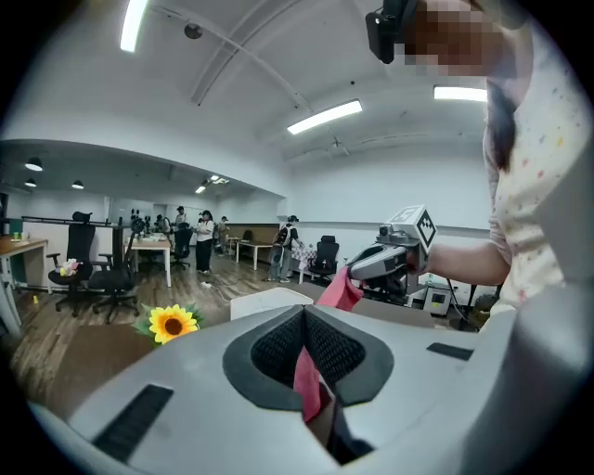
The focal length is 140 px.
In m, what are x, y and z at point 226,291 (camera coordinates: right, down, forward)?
(-1.277, 0.949, 2.183)

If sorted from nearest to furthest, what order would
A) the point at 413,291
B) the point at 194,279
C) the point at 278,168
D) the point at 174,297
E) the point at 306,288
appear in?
1. the point at 413,291
2. the point at 306,288
3. the point at 174,297
4. the point at 194,279
5. the point at 278,168

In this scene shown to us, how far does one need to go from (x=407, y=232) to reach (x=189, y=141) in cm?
303.9

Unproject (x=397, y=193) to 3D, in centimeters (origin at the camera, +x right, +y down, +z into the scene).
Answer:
(183.1, -82.9, 227.5)

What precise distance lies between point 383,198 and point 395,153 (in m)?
0.983

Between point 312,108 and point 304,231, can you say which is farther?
point 304,231

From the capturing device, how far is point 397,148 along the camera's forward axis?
7.238 feet

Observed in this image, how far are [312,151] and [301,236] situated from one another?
2.080m

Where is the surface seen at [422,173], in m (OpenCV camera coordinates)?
(2.259, -1.192, 1.969)

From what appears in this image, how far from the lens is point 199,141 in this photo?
185.3 centimetres

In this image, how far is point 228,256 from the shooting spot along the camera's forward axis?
4.920 meters

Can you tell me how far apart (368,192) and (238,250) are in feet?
13.409

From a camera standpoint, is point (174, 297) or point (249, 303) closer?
point (249, 303)

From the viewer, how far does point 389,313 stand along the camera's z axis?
1.836 ft

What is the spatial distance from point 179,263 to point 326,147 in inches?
176.96

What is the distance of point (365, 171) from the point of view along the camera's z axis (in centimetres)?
262.3

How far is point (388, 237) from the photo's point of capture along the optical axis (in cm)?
24.9

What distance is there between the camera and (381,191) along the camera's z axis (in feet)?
8.044

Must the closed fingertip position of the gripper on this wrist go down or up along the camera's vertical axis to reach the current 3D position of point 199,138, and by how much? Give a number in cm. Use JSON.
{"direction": "up", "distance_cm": 179.1}

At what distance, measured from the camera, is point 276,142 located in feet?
9.590

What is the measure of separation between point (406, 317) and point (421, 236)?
0.561 metres

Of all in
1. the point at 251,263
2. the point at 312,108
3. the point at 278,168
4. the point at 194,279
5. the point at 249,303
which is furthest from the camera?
the point at 251,263

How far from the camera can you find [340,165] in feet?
9.643

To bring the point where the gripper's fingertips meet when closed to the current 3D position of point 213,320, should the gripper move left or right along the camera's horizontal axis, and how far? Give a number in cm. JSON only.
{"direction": "left", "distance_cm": 33.0}

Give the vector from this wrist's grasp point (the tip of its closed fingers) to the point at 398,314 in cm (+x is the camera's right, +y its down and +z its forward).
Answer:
(45.6, 31.5, 42.4)

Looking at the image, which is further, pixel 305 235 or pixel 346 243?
pixel 305 235

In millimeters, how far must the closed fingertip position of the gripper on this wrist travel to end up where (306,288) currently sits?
802
